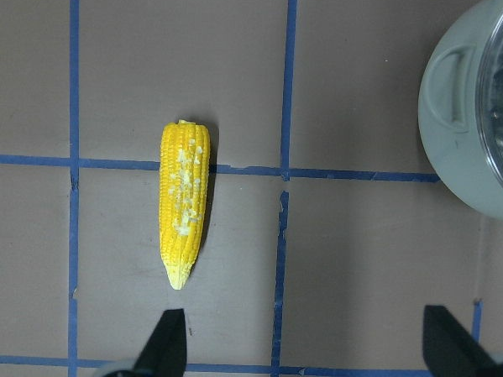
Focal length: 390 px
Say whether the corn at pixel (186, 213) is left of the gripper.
yes
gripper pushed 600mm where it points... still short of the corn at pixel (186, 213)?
no
